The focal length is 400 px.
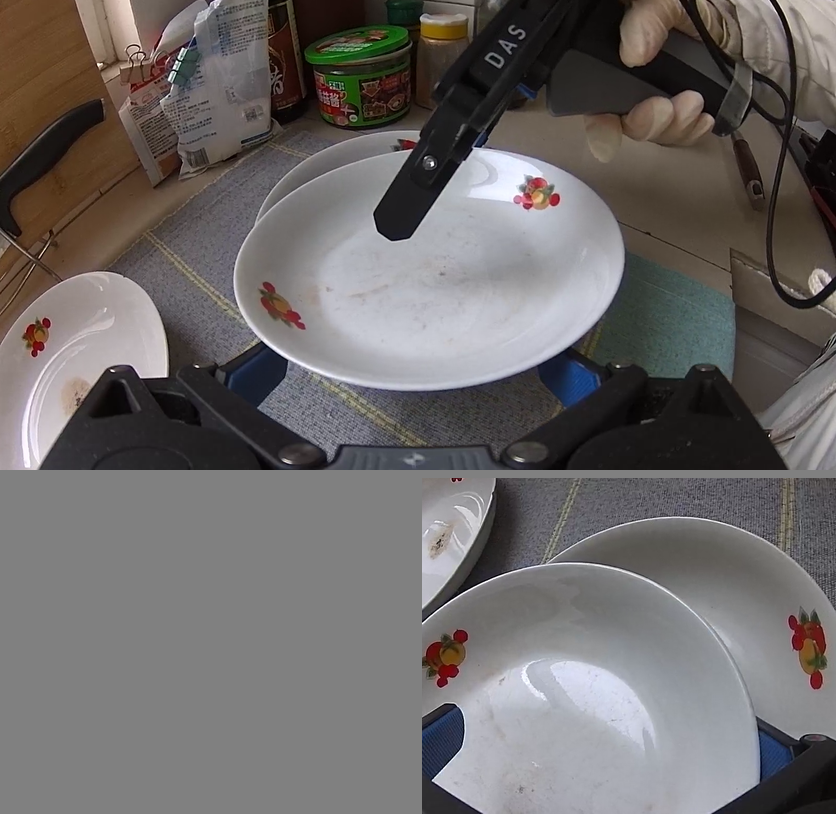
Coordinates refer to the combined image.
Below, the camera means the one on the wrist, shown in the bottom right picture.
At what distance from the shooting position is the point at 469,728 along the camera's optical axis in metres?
0.168

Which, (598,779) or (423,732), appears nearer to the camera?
(423,732)

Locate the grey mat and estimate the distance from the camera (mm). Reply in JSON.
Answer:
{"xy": [665, 482], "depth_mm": 234}

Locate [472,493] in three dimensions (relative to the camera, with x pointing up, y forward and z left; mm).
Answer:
(124, 303, 128)

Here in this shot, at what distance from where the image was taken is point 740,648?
6.86 inches

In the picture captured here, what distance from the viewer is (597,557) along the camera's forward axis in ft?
0.586

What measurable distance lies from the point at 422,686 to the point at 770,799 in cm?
15.3

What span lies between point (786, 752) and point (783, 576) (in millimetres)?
77

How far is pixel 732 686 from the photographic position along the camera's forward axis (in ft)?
0.391

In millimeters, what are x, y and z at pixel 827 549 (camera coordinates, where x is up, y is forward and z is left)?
(44, 177, -96)

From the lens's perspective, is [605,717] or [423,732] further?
[605,717]

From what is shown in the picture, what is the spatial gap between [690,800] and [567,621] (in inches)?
3.31

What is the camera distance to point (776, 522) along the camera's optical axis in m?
0.193

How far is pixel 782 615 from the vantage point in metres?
0.156

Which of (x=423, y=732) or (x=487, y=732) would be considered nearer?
(x=423, y=732)

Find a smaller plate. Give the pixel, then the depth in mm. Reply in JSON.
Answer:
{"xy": [430, 535], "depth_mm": 315}

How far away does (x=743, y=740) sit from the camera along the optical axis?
0.368 ft

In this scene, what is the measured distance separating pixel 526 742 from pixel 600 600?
65 millimetres

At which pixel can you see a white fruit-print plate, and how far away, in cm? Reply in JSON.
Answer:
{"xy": [565, 706], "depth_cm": 16.1}

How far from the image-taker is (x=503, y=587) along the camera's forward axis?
0.165m
